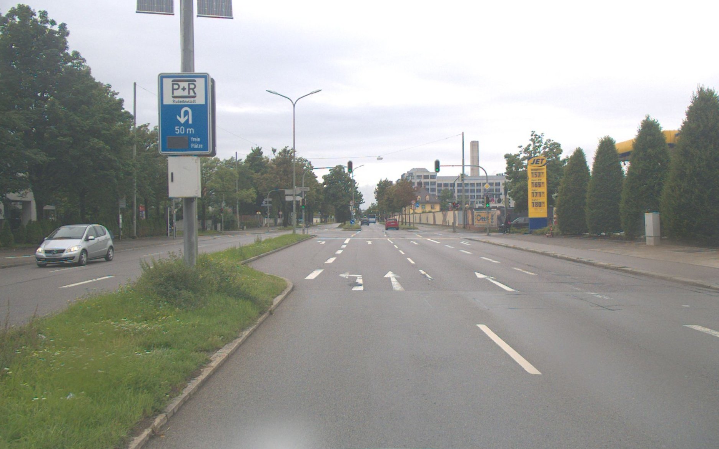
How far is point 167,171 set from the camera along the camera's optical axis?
57.4 metres

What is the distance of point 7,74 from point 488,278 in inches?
1362

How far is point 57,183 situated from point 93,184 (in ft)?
7.05

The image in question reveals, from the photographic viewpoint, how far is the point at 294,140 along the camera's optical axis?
4633 centimetres

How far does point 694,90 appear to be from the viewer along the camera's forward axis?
85.0 feet

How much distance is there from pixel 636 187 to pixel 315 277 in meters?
20.4

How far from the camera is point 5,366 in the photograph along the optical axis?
5298mm

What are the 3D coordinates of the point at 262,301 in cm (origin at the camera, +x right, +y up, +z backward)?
(-152, -115, -973)

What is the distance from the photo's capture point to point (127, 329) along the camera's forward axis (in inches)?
294

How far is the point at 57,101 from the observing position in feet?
119

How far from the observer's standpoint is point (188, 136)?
11947 mm

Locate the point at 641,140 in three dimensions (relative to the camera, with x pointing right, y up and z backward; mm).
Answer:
(13986, 3997, -30575)

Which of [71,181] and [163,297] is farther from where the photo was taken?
[71,181]

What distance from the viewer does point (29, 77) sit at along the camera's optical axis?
39183mm

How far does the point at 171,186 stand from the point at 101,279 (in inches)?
1653

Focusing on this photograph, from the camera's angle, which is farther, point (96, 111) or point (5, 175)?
point (96, 111)

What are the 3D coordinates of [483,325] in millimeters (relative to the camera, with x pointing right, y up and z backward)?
(1818, -1416, -9096)

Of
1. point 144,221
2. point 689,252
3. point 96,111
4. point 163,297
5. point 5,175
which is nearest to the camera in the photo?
point 163,297

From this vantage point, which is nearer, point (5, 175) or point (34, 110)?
point (5, 175)

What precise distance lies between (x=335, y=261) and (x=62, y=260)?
433 inches

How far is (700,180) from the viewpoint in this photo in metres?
24.7

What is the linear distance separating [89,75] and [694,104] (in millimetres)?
36361

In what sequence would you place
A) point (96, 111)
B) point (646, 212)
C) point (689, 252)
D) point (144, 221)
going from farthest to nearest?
point (144, 221) → point (96, 111) → point (646, 212) → point (689, 252)
